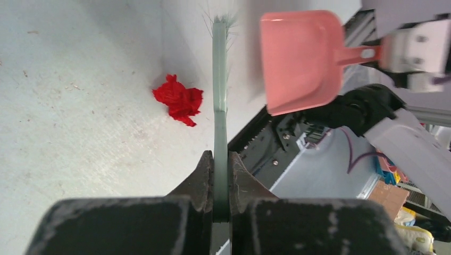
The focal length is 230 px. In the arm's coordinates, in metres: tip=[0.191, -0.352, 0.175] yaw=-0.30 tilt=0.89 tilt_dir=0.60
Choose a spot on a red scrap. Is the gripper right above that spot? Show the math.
Red scrap: pixel (182, 98)
Going straight down, the gripper lands at: (143, 119)
Gap right in the picture ≈ 0.050 m
Gap up in the picture ≈ 0.023 m
Picture right, in the arm's axes = (cos(yaw), sin(yaw)) = (cos(-0.30), sin(-0.30)) = (0.955, -0.296)
Picture up, in the arm's axes = (-sin(yaw), cos(yaw)) = (0.296, 0.955)
Move = gap right × picture right + gap up × picture up = 0.050 × (0.955, -0.296) + 0.023 × (0.296, 0.955) = (0.055, 0.007) m
Goal = tip + move = (0.191, -0.352) + (0.055, 0.007) = (0.246, -0.345) m
Distance to move = √(0.055² + 0.007²) = 0.055 m
Lined up (within 0.02 m)? 0.055 ≥ 0.02, so no
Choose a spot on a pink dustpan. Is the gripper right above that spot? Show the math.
Pink dustpan: pixel (306, 55)
Going straight down, the gripper lands at: (143, 119)
Gap right in the picture ≈ 0.249 m
Gap up in the picture ≈ 0.083 m
Picture right, in the arm's axes = (cos(yaw), sin(yaw)) = (cos(-0.30), sin(-0.30)) = (0.955, -0.296)
Picture up, in the arm's axes = (-sin(yaw), cos(yaw)) = (0.296, 0.955)
Move = gap right × picture right + gap up × picture up = 0.249 × (0.955, -0.296) + 0.083 × (0.296, 0.955) = (0.262, 0.006) m
Goal = tip + move = (0.191, -0.352) + (0.262, 0.006) = (0.453, -0.346) m
Distance to move = √(0.262² + 0.006²) = 0.262 m
Lined up (within 0.02 m)? 0.262 ≥ 0.02, so no
